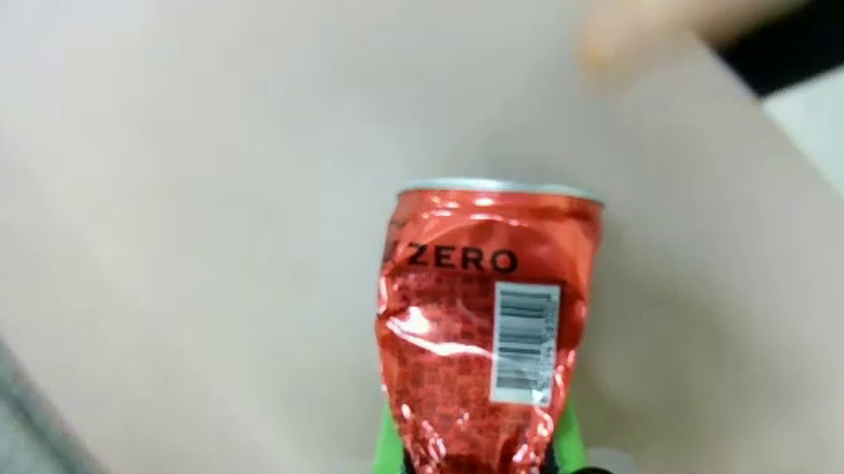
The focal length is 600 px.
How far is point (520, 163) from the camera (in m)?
0.18
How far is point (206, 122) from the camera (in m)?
0.20
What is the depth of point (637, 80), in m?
0.18
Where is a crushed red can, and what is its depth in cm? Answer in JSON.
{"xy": [487, 263], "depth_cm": 11.2}
